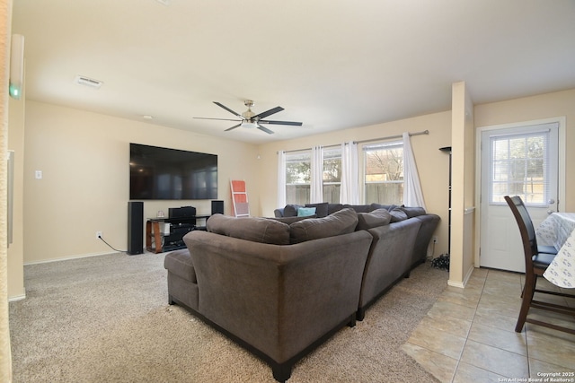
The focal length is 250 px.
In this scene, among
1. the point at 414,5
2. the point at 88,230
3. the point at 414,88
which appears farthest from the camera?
the point at 88,230

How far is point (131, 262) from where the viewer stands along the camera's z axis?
3.86 m

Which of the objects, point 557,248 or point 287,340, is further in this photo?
point 557,248

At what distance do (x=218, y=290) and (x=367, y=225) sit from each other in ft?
4.20

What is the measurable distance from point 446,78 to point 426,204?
2.11m

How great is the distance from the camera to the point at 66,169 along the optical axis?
3.97 metres

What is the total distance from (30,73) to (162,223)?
280 centimetres

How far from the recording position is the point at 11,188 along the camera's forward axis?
7.73 ft

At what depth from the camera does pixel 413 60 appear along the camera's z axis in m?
2.53

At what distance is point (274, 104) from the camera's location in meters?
3.79

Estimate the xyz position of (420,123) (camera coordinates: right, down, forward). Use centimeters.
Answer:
(227, -117, 434)

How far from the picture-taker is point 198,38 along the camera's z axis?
2193mm

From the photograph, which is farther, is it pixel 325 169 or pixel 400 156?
pixel 325 169

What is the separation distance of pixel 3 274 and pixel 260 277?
1.16 meters

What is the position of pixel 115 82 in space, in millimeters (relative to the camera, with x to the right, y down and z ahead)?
(-2080, -1314, 3055)

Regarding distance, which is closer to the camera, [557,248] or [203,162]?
[557,248]

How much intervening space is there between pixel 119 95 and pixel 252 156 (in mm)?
3629

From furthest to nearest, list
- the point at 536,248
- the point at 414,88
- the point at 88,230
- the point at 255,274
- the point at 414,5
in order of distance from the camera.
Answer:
the point at 88,230, the point at 414,88, the point at 536,248, the point at 414,5, the point at 255,274

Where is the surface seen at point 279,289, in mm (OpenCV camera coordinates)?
(-41, 530, 1367)

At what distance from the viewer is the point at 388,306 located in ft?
7.93

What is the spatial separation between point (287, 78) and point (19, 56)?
2.74 metres

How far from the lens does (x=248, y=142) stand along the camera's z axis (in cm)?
652

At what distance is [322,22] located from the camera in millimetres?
1990
